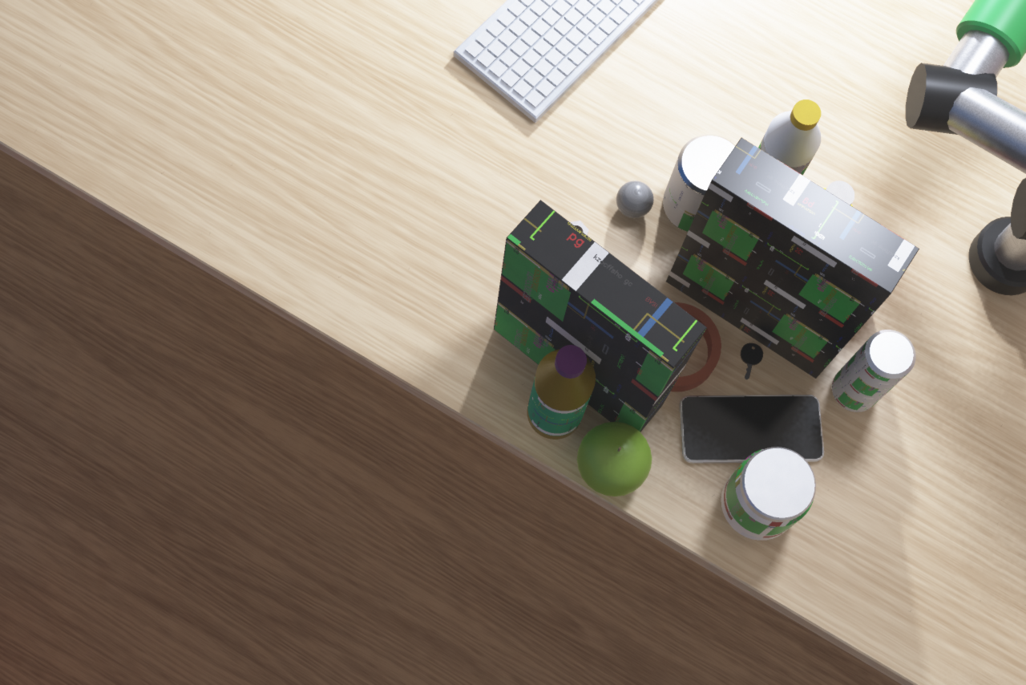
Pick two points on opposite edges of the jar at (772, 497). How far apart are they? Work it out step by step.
Real size ~ 7.9 cm
Edge pixels: (740, 465), (796, 521)
Size in pixels = sqrt((796 - 740)**2 + (521 - 465)**2) = 79 px
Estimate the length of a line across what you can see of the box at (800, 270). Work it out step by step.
Real size ~ 19.9 cm
Edge pixels: (699, 206), (871, 315)
Size in pixels = sqrt((871 - 699)**2 + (315 - 206)**2) = 204 px
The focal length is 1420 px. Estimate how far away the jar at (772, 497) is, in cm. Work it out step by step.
Distance from the camera = focal length * real size / size in pixels = 1420 * 7.9 / 79 = 142.0 cm
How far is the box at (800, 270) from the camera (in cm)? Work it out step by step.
Distance from the camera = focal length * real size / size in pixels = 1420 * 19.9 / 204 = 138.5 cm
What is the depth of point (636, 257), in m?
1.61
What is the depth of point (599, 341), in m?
1.37
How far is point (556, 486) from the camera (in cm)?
236.9
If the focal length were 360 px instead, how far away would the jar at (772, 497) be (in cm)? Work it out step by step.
Distance from the camera = focal length * real size / size in pixels = 360 * 7.9 / 79 = 36.0 cm
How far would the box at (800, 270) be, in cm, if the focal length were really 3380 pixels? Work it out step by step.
Distance from the camera = focal length * real size / size in pixels = 3380 * 19.9 / 204 = 329.7 cm
